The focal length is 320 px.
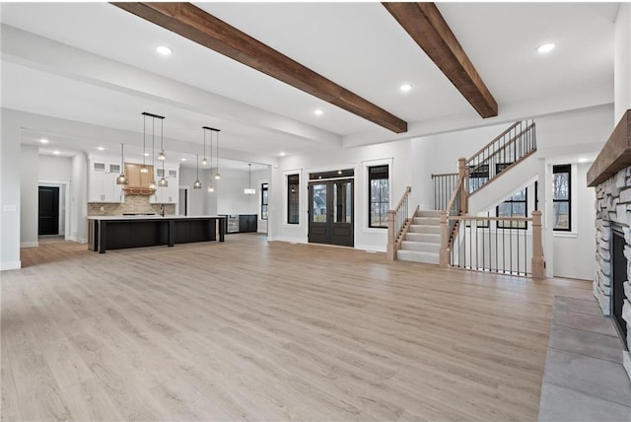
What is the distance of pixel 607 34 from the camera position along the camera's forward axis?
10.6ft

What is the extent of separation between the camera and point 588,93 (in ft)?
15.2

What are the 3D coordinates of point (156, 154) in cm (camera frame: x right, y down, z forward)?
(-482, -172, 968)

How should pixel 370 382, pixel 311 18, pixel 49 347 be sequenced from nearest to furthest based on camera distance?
pixel 370 382
pixel 49 347
pixel 311 18

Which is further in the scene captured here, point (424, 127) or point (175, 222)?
point (175, 222)

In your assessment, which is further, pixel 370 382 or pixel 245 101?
pixel 245 101

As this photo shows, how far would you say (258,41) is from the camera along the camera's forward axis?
3.43 meters

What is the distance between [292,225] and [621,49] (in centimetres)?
884

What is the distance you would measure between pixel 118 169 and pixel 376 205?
8.47 m

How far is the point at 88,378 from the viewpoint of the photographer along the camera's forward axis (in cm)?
201

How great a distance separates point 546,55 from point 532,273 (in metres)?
3.12

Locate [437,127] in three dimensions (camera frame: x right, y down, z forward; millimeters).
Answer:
(2354, -1611, 6184)

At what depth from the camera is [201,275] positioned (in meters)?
5.14

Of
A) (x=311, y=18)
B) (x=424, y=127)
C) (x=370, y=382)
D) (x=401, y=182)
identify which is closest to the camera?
(x=370, y=382)

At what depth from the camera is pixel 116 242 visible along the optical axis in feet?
27.7

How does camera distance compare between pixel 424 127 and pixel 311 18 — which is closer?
pixel 311 18

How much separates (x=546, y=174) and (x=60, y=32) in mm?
7503

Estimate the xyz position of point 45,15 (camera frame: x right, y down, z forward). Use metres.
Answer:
(-2.48, -1.80, 2.95)

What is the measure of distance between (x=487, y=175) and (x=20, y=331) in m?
9.68

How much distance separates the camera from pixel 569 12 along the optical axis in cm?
292

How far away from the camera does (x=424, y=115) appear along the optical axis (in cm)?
608

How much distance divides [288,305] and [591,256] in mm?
7357

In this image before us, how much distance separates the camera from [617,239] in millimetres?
2502
